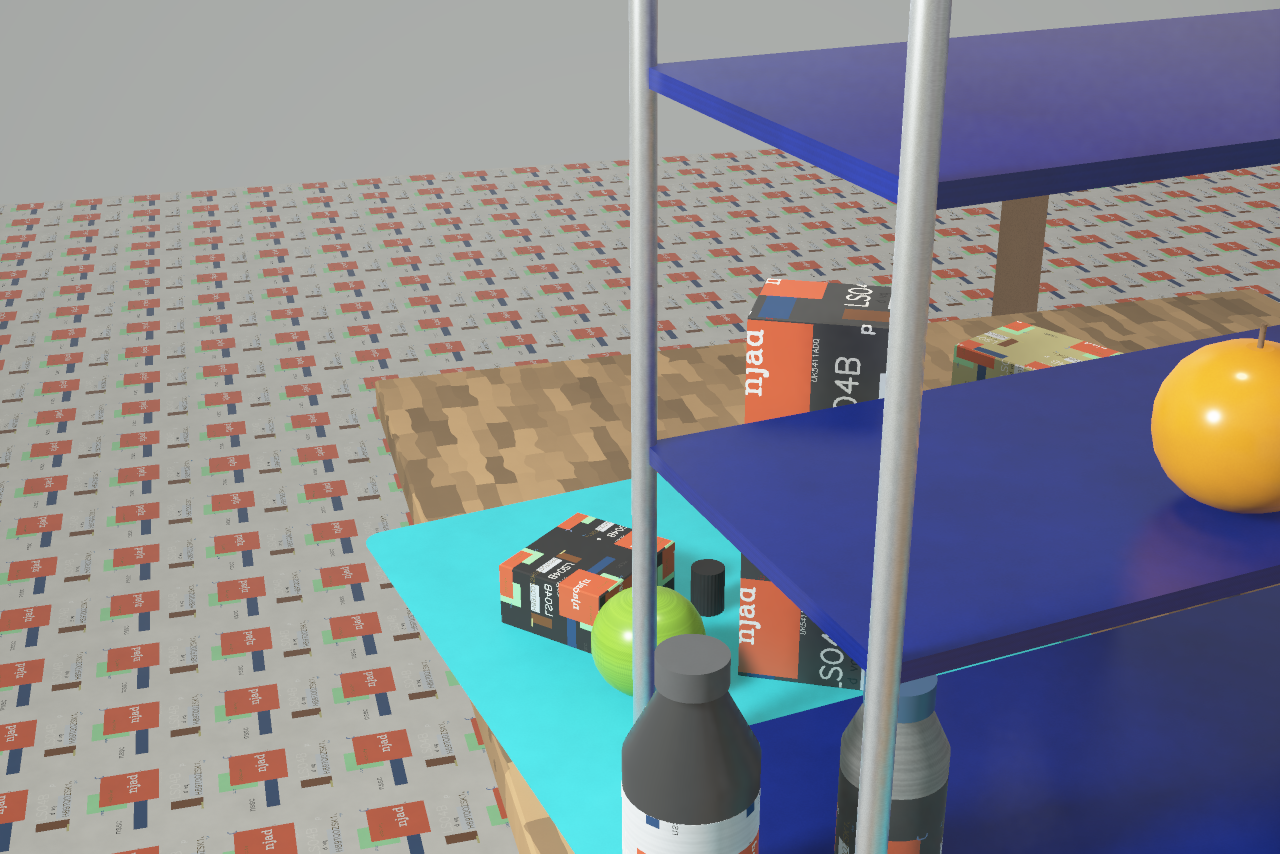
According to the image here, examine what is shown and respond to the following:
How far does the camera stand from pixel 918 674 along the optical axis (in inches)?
21.76

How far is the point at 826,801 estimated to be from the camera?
2.465ft

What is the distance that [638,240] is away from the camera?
673mm

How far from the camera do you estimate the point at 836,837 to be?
2.232 feet

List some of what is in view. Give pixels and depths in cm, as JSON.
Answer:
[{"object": "cap", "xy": [708, 587], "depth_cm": 91.8}]

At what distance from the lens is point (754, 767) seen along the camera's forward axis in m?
0.62

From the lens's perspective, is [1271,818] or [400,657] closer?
[1271,818]

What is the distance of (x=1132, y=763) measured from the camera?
0.78 meters

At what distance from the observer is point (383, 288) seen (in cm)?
415.6

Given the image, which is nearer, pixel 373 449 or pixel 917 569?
pixel 917 569

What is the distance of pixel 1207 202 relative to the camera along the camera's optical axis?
489.0 centimetres

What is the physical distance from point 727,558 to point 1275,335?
1.147 feet

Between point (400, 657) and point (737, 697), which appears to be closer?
point (737, 697)

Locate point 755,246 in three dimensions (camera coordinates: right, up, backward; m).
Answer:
(0.332, 0.518, -4.486)

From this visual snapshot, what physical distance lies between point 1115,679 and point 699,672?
345 mm

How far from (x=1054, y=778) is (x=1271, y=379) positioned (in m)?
0.25

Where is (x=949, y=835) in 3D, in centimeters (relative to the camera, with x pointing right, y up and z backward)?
(14.4, -19.0, -72.8)

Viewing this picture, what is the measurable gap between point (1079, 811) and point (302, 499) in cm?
242.5
